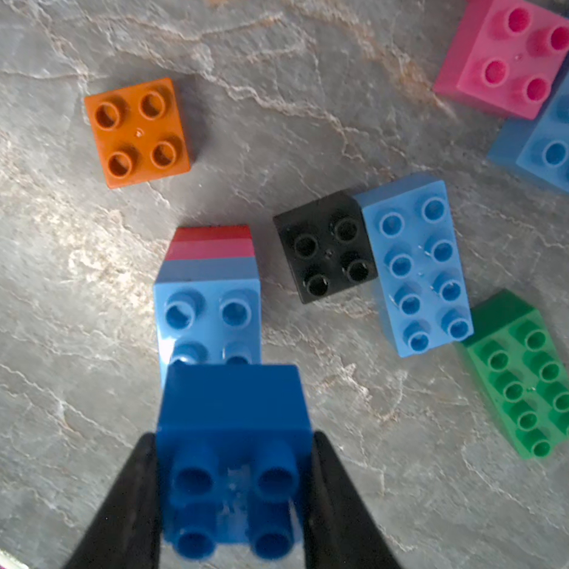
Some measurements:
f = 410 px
Can you tell me which is farther away, the black square at column 324, row 246 or the dark blue square lego brick at column 234, row 410?
Answer:
the black square
Of the two, the orange square at column 136, row 132 and the light blue oblong brick at column 206, row 316, which one is farther back?
Answer:
the orange square
I'm wondering whether the orange square at column 136, row 132 is less wide than 0.5 in. Answer yes or no.
Answer:
no
